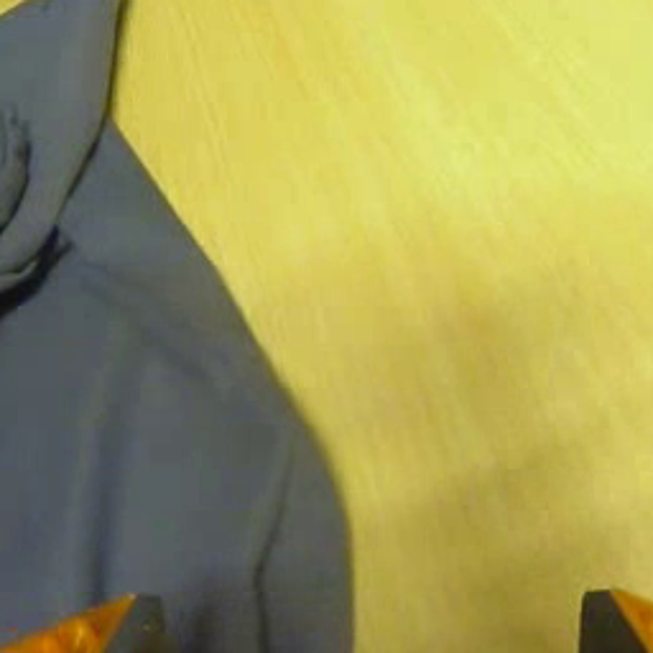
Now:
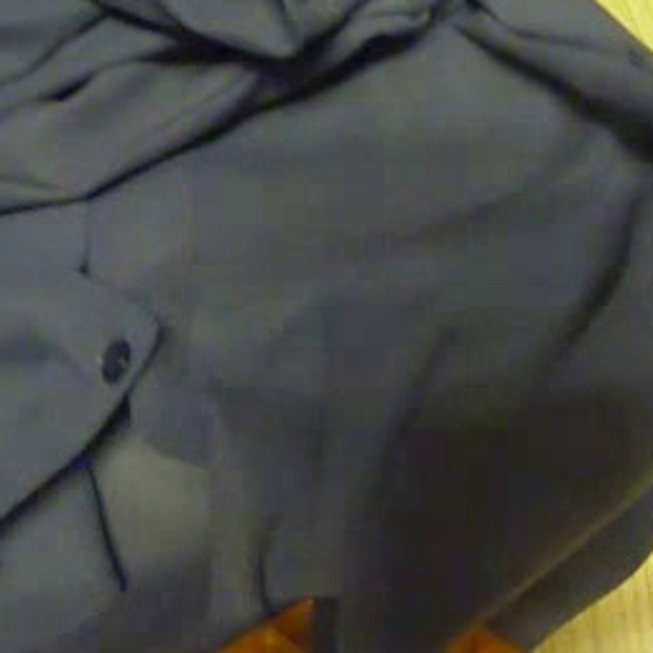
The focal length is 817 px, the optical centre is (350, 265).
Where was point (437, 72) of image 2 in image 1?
[51, 313]
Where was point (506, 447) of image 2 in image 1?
hidden
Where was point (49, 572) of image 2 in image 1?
out of view
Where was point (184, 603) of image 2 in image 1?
out of view
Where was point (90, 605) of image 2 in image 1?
out of view
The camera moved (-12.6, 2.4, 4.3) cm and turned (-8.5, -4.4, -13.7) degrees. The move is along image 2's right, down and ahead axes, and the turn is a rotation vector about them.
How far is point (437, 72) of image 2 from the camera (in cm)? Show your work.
In image 1: (51, 313)
Lens distortion: too large to triangulate
Estimated depth ≈ 28.0 cm
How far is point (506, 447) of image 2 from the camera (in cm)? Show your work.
In image 1: hidden, so can't triangulate
Estimated depth ≈ 19.6 cm
